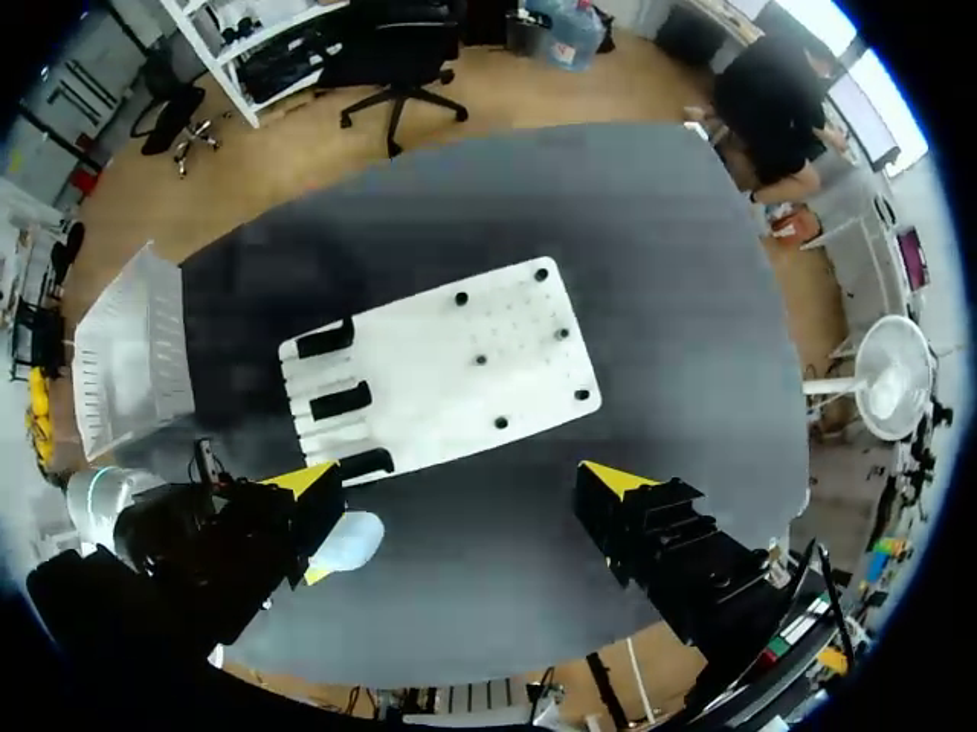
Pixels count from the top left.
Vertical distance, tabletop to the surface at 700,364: 0.0 in
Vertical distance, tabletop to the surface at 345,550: 6.5 in
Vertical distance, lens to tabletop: 11.9 in
